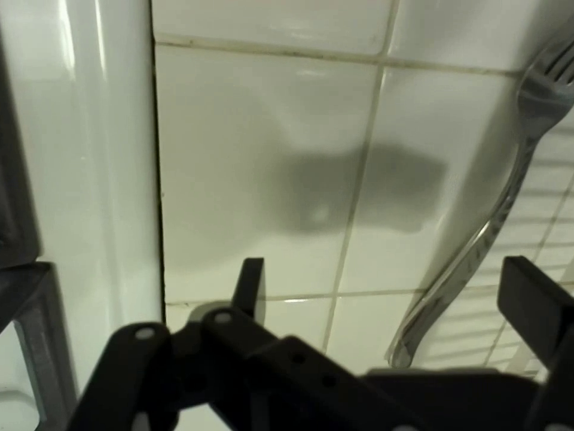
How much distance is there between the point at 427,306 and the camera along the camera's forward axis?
22.9 cm

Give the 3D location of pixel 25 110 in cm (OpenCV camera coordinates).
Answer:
(-8.7, -3.5, 14.9)

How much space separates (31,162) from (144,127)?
0.137 ft

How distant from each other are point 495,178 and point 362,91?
0.262 ft

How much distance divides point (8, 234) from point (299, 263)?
0.377 ft

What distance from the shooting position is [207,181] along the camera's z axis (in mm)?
171

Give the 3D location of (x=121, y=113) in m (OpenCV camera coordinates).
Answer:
(-0.057, -0.035, 0.153)

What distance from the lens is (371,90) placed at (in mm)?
163

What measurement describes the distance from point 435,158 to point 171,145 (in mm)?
108

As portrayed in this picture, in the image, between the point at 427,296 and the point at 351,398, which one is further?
the point at 427,296

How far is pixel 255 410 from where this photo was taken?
97mm

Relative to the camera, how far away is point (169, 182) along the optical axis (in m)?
0.169

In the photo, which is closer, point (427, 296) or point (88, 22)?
point (88, 22)

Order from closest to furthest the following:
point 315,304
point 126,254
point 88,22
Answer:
point 88,22 < point 126,254 < point 315,304

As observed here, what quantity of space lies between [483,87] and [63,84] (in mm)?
153

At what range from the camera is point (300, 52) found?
152 millimetres

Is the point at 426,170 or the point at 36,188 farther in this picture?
the point at 426,170

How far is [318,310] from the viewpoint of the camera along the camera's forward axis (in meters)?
0.218

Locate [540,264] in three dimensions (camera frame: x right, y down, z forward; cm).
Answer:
(13.9, 2.7, 23.4)

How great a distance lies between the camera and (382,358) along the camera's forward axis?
248mm

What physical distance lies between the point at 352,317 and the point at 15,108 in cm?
17.0

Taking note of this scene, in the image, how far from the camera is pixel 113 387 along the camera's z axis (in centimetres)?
9.1

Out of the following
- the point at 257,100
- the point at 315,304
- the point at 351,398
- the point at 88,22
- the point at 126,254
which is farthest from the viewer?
the point at 315,304
